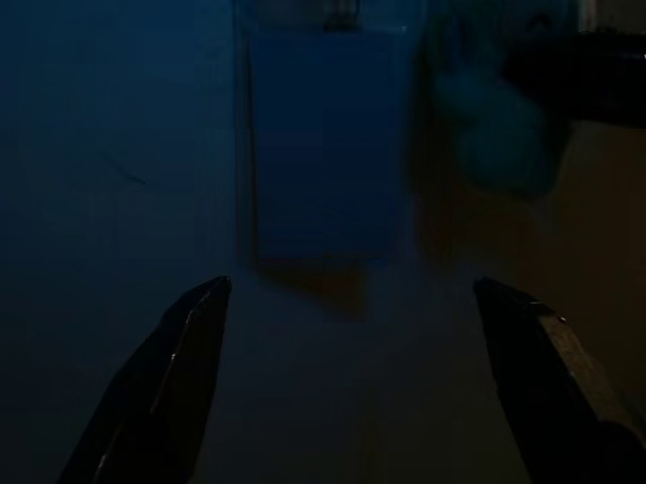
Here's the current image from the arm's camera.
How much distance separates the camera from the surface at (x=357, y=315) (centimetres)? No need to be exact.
18cm
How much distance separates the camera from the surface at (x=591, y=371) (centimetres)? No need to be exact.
7cm
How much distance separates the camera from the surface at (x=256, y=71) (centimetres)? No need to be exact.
15cm
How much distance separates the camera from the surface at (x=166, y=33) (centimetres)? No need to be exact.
14cm
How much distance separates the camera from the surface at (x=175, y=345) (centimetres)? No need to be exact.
8cm
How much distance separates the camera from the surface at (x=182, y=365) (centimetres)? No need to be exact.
8cm
